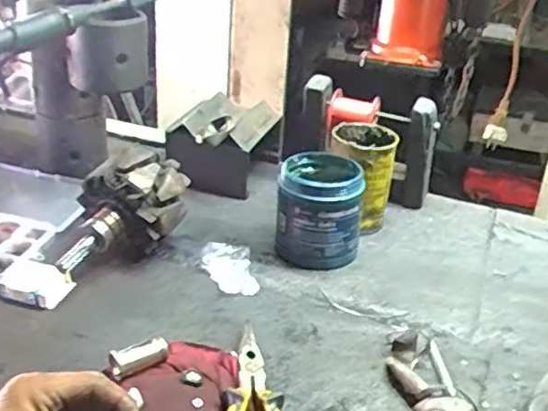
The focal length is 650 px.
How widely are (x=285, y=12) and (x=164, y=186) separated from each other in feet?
2.496

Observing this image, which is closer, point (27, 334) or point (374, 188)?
point (27, 334)

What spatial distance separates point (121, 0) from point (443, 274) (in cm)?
47.7

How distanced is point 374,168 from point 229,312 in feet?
0.782

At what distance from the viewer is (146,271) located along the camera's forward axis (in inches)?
27.18

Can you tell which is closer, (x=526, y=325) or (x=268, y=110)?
(x=526, y=325)

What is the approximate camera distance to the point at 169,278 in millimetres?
681

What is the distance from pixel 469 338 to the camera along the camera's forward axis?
24.68 inches

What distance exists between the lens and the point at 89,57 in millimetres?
695

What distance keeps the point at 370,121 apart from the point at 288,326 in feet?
1.013

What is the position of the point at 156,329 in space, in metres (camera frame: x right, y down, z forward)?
(-0.108, 0.114, 0.595)

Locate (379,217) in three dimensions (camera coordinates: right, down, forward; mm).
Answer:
(127, 15, 784)

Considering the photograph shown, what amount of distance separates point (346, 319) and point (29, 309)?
31.3cm

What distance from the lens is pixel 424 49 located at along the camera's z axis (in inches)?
41.91

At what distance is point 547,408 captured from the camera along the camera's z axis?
0.491 metres

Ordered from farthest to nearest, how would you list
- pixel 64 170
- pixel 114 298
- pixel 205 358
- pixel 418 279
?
pixel 64 170
pixel 418 279
pixel 114 298
pixel 205 358

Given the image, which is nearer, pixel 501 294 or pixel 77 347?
pixel 77 347

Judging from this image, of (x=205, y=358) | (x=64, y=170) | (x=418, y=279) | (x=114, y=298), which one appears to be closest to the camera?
(x=205, y=358)

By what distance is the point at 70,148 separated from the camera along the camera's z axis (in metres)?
0.826

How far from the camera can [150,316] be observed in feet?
2.030

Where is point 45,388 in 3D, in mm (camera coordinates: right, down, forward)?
(-153, 123, 429)

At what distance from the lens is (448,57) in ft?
3.696

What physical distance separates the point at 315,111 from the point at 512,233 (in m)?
0.290
